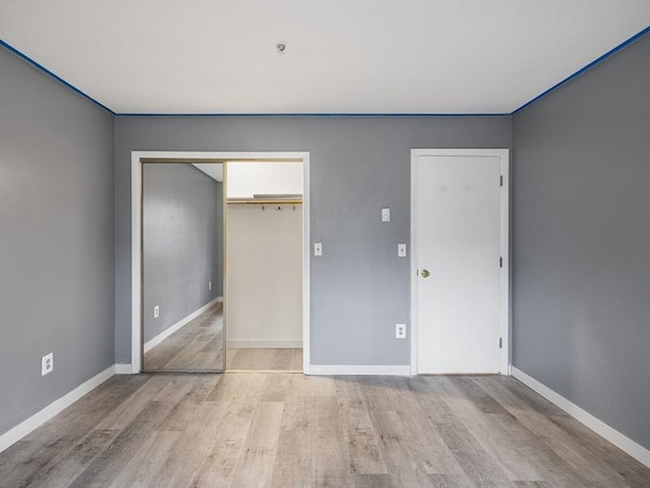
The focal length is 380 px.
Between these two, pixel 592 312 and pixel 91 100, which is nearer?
pixel 592 312

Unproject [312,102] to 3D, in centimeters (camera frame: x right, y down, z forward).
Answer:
(-10, -114, 306)

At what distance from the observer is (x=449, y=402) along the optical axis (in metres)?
2.87

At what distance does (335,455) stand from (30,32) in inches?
113

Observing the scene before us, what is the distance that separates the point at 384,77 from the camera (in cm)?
262

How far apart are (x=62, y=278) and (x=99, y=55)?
1.52 metres

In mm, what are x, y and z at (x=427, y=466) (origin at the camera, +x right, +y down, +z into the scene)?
(549, 1195, 2058)

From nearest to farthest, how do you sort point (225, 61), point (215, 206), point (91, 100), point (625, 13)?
point (625, 13), point (225, 61), point (91, 100), point (215, 206)

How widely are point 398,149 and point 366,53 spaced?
123 cm

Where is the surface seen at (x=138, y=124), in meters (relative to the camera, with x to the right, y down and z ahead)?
(-1.66, -1.07, 3.33)

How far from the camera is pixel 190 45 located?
2153mm

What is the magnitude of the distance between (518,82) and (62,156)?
3.29 meters

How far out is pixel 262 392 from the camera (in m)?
3.01

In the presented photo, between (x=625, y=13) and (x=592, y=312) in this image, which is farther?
(x=592, y=312)

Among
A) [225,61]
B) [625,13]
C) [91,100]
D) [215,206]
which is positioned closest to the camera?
[625,13]

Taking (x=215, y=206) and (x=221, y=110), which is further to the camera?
(x=215, y=206)

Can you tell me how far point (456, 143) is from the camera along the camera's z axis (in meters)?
3.42

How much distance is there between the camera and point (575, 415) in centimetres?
264

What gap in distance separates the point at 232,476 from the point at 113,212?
2466 mm

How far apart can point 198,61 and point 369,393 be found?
8.75ft

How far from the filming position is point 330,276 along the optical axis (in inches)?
133

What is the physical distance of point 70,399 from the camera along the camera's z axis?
2703mm

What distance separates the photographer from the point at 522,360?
10.8 feet
